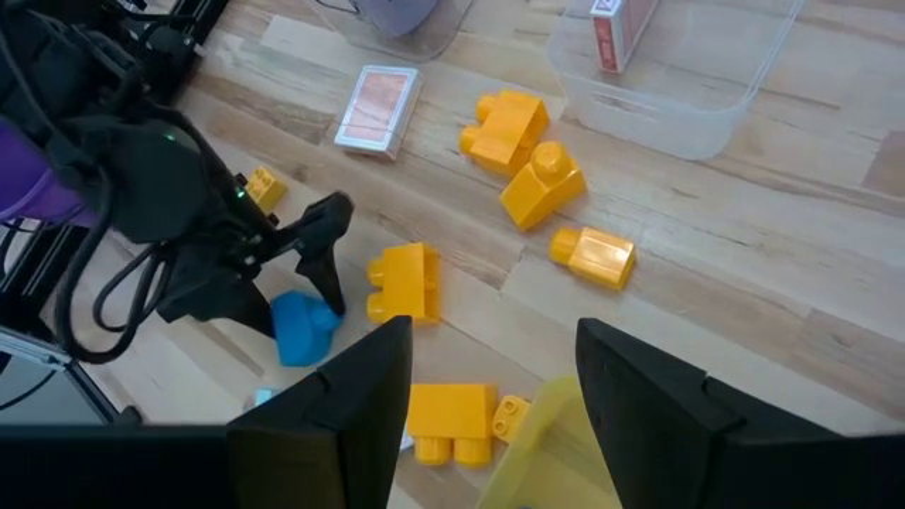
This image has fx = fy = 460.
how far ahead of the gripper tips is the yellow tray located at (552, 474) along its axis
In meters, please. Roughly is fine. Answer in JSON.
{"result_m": 0.16}
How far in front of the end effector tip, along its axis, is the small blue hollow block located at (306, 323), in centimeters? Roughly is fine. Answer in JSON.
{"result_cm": 26}
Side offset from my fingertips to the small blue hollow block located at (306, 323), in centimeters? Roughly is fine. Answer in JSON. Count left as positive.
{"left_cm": 14}
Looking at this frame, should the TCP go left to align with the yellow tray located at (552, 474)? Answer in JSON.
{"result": false}
